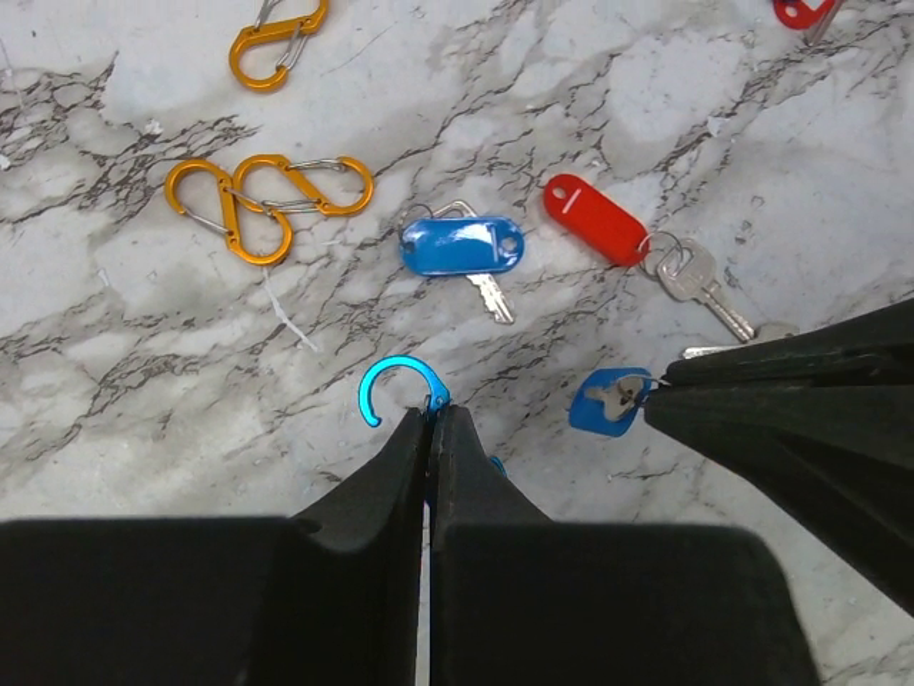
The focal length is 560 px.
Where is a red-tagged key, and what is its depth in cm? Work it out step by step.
Pixel: (573, 200)
Edges: (547, 183), (644, 256)
Size in the image = sqrt((644 - 547)^2 + (256 - 183)^2) = 121 px
True size ≈ 4.8 cm
Depth = focal length * true size / size in the image = 560 * 4.8 / 121 = 22.2 cm
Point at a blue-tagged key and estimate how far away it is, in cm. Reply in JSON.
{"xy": [610, 396], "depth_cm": 15.8}
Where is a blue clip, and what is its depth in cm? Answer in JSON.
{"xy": [439, 399], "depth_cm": 14.5}
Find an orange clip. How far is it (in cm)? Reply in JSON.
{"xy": [192, 165], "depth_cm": 20.5}
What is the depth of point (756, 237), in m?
0.235
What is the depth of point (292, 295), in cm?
21.1
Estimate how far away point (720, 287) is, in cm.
23.0
